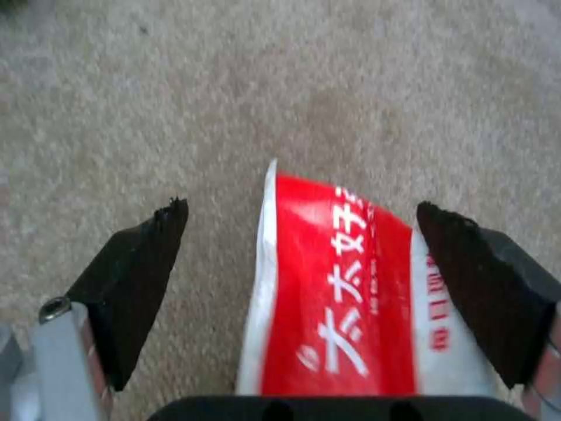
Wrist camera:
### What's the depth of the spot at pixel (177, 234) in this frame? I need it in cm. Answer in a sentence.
The spot at pixel (177, 234) is at a depth of 11.1 cm.

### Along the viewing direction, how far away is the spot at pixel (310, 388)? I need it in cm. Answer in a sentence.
In this image, the depth of the spot at pixel (310, 388) is roughly 12.6 cm.

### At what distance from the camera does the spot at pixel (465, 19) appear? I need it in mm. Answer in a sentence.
Relative to the camera, the spot at pixel (465, 19) sits at a depth of 261 mm.

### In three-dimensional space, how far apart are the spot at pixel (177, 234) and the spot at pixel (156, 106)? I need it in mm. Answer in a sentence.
The distance separating the spot at pixel (177, 234) and the spot at pixel (156, 106) is roughly 93 mm.

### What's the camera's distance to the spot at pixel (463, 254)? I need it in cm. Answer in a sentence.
The z-distance from the camera to the spot at pixel (463, 254) is 9.5 cm.

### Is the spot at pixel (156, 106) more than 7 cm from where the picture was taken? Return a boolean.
true

